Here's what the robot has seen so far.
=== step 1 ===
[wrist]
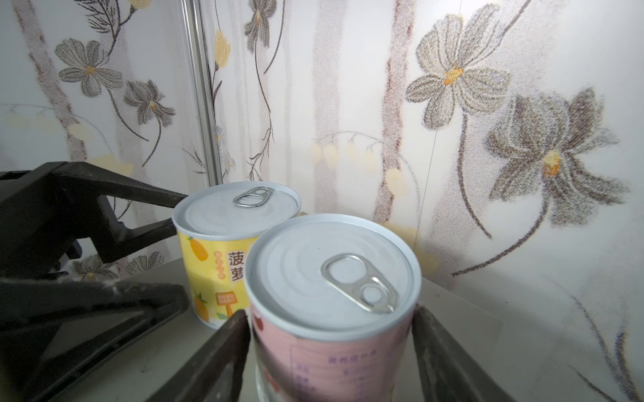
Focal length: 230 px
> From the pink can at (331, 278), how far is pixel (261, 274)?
about 2.8 cm
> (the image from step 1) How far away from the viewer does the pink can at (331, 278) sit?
about 9.1 cm
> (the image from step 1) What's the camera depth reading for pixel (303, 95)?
about 37.5 cm
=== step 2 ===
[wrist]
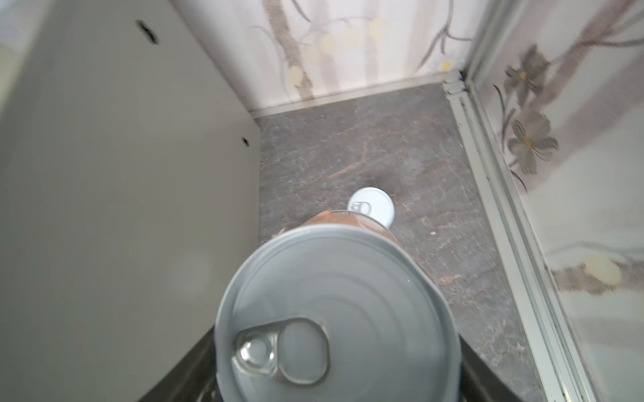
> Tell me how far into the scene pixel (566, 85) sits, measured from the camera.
about 32.1 cm
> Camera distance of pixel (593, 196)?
about 30.7 cm
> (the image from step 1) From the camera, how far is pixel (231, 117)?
about 56.2 cm
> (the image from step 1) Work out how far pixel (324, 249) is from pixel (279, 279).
about 2.6 cm
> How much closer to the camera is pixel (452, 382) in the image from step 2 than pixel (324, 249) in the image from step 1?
4.4 cm
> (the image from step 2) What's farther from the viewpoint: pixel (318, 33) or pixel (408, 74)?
pixel (408, 74)
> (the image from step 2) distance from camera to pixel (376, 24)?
about 43.6 cm
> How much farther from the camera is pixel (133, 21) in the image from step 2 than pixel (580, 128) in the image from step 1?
6.4 cm
